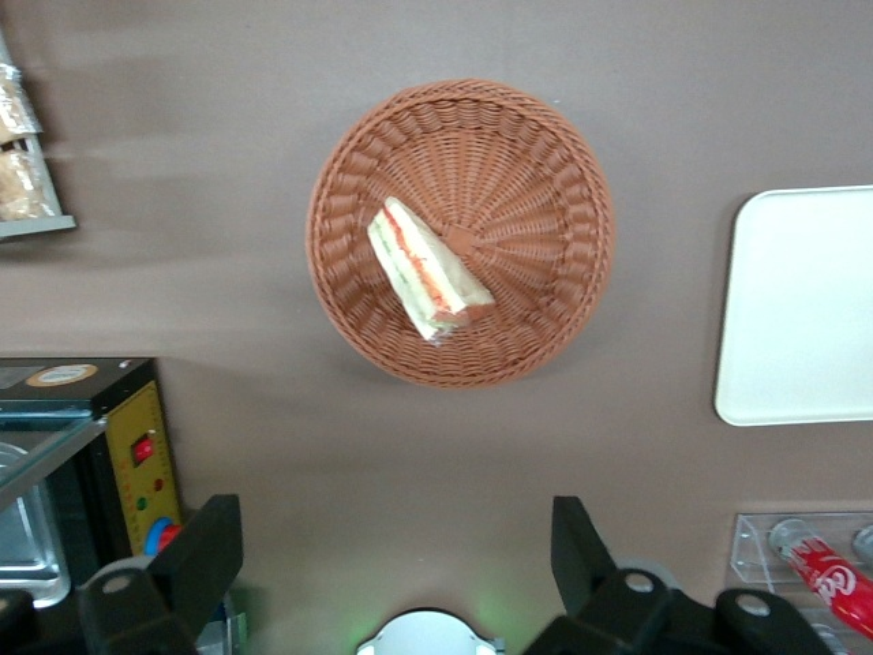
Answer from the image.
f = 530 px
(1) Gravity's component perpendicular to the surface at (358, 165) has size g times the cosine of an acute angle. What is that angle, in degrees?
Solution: around 59°
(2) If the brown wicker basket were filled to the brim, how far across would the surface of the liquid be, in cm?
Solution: around 27.5 centimetres
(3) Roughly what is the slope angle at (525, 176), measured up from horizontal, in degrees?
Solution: around 7°
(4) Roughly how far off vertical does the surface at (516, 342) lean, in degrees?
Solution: around 40°
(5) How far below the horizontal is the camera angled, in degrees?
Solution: around 73°
